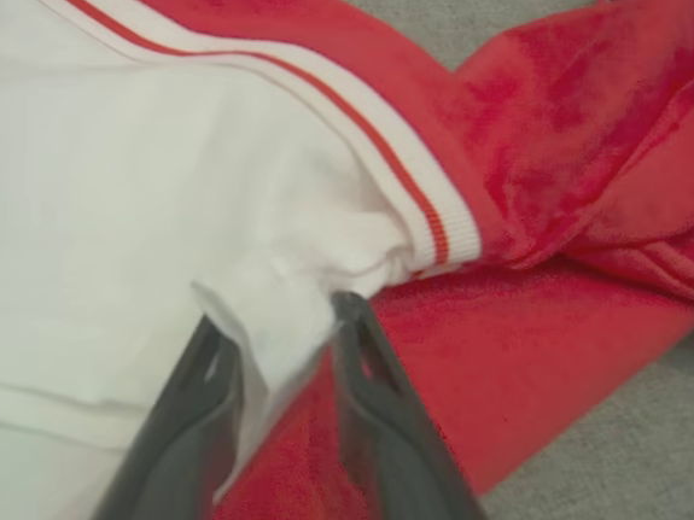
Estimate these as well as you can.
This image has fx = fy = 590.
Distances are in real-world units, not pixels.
* **Distance (the point at column 407, row 99, the point at column 30, row 385):** 4 inches
* **measured depth of the point at column 350, row 144:** 5 inches
* **measured depth of the point at column 531, row 366:** 5 inches
* **straight-line distance the point at column 678, row 498 to the point at column 350, row 144:** 4 inches
* **the point at column 30, row 385 range from camera:** 3 inches
* **the point at column 634, row 86 z-depth:** 5 inches
* **dist the point at column 531, row 366 to the point at column 35, row 150:** 4 inches
* **depth of the point at column 35, row 150:** 4 inches
